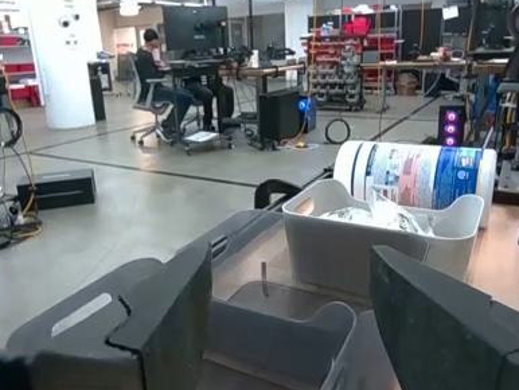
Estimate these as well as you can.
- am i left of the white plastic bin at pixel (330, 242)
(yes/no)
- yes
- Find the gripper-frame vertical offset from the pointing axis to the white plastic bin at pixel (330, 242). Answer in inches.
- Move the gripper 4.6 in down.
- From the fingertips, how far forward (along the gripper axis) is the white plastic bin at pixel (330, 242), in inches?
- 9.3 in more.
